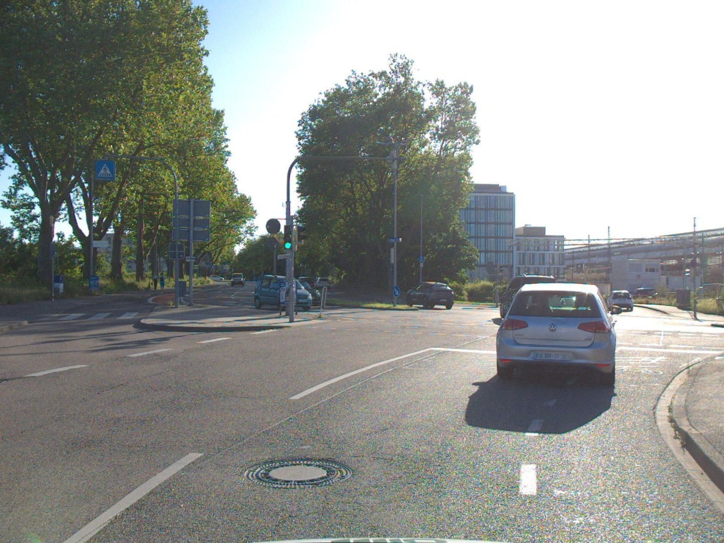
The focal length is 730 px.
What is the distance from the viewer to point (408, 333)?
1973 cm

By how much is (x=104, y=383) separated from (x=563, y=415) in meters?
6.19

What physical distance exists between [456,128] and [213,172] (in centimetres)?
2861

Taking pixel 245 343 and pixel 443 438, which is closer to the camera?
pixel 443 438

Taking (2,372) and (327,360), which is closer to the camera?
(2,372)

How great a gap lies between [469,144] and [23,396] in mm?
60039

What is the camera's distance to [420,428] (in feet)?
24.1

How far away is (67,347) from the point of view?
15400 mm

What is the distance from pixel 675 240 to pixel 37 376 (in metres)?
59.0

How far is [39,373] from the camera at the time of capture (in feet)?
37.1

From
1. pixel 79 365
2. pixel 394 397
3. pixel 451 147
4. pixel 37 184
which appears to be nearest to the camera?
pixel 394 397

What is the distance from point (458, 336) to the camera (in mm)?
18932

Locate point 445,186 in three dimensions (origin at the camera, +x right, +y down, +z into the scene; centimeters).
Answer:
(818, -792, 7128)

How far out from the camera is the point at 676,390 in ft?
33.8

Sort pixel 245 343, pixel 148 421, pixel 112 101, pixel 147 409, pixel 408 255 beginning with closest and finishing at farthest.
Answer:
pixel 148 421 < pixel 147 409 < pixel 245 343 < pixel 112 101 < pixel 408 255

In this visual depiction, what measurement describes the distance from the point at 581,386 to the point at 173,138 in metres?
46.1

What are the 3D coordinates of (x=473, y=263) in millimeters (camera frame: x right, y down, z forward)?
(10651, -754, 69665)

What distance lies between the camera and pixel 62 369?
463 inches

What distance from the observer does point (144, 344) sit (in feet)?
54.0

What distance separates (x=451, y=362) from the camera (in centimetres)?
1298

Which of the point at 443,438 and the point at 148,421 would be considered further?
the point at 148,421

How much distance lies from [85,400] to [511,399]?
5328mm

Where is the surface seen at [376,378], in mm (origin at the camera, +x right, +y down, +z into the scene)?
(206, 1508, 10758)
